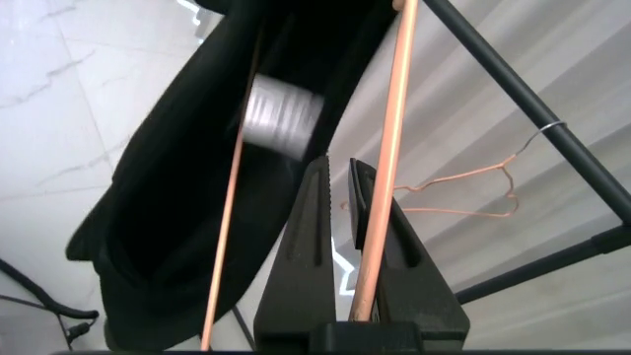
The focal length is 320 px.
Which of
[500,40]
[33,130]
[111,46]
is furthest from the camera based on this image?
[111,46]

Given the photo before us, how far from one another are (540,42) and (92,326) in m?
1.459

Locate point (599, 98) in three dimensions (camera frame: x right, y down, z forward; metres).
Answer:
(0.720, -0.204, 0.797)

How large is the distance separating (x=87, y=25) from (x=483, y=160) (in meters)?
1.810

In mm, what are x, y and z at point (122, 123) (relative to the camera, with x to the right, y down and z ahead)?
(-794, -229, 1320)

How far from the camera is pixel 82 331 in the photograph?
2.765ft

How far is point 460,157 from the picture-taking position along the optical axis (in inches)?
41.41

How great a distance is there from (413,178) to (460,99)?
0.318m

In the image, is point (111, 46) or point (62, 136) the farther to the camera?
point (111, 46)

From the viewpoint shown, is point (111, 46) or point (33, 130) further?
point (111, 46)

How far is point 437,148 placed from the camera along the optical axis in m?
1.102

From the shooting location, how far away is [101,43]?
1484 millimetres

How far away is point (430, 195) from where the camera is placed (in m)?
1.142

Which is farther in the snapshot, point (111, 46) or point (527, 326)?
point (111, 46)

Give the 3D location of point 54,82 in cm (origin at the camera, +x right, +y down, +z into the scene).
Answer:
(-102.4, -38.2, 124.9)

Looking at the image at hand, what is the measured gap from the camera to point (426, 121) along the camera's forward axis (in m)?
1.117

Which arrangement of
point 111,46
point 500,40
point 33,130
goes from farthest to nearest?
point 111,46 > point 33,130 > point 500,40

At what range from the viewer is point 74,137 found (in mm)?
1174

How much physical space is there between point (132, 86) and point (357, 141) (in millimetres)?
1054

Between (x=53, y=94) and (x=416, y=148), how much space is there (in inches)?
54.88

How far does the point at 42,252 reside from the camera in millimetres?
931

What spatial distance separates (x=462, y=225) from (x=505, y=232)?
0.129m

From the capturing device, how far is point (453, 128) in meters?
1.055
